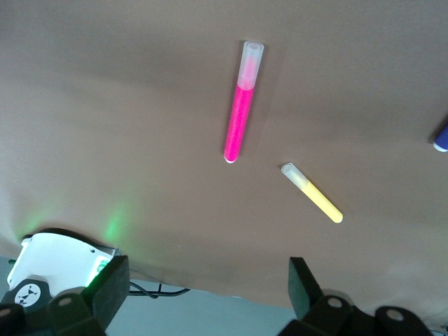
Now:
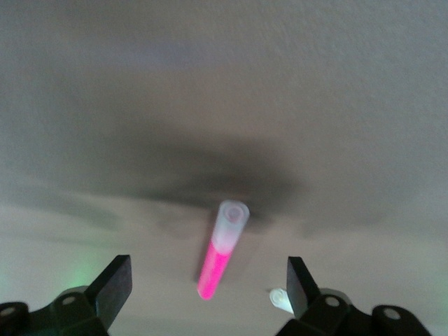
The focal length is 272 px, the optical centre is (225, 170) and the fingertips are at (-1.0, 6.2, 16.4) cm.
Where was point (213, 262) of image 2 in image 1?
[239, 103]
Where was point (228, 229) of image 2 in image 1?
[250, 56]
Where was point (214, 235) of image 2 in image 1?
[239, 75]
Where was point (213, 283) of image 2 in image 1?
[238, 134]
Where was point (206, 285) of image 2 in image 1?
[232, 137]
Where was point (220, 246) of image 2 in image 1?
[244, 82]
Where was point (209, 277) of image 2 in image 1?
[235, 124]
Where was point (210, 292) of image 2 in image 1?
[235, 149]
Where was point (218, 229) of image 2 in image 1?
[242, 64]
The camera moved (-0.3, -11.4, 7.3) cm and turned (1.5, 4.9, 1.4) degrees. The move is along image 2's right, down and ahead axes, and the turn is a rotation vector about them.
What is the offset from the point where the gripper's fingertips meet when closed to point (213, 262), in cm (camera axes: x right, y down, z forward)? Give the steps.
In image 1: (239, 103)
Lens distortion: small
Corrected for the turn = (239, 103) rotated by (-1.5, -4.9, -1.4) degrees = (214, 111)
Parallax in y = 111 - 262 = -151 px
Pixels from centre = 111 - 170 = -59 px
Depth = (focal length * move down - pixels from centre * move ahead) / parallax = (272 * (-11.4) - (-59) * 7.3) / (-151) = (-3100.8 - (-430.7)) / (-151) = -2670.1 / (-151) = 17.7 cm
Right of the camera = (x - centre x) * depth / focal length = (213 - 225) * 17.7 / 272 = -0.8 cm
Down from the camera = (y - centre y) * depth / focal length = (262 - 170) * 17.7 / 272 = 6.0 cm
Offset = (right, down, depth) - fingertips = (-0.8, 6.0, 17.7) - (-1.0, 6.2, 16.4) = (0.2, -0.2, 1.3) cm
Between the fingers? maybe
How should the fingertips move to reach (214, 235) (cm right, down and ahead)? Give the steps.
In image 1: (239, 75)
Lens distortion: small
Corrected for the turn = (239, 75) rotated by (-1.5, -4.9, -1.4) degrees = (213, 83)
Parallax in y = 83 - 235 = -152 px
Pixels from centre = 83 - 170 = -87 px
Depth = (focal length * move down - pixels from centre * move ahead) / parallax = (272 * (-11.4) - (-87) * 7.3) / (-152) = (-3100.8 - (-635.1)) / (-152) = -2465.7 / (-152) = 16.2 cm
Right of the camera = (x - centre x) * depth / focal length = (214 - 225) * 16.2 / 272 = -0.7 cm
Down from the camera = (y - centre y) * depth / focal length = (235 - 170) * 16.2 / 272 = 3.9 cm
Offset = (right, down, depth) - fingertips = (-0.7, 3.9, 16.2) - (-1.0, 6.2, 16.4) = (0.3, -2.3, -0.2) cm
Between the fingers? no
